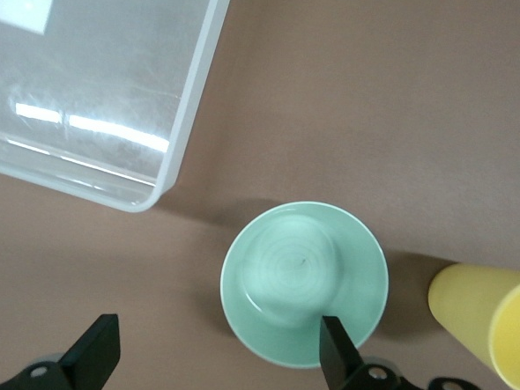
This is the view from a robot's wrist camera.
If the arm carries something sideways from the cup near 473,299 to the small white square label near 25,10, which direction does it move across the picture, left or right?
left
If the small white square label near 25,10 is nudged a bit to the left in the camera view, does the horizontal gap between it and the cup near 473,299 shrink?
no
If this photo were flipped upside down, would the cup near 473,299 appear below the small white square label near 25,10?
no
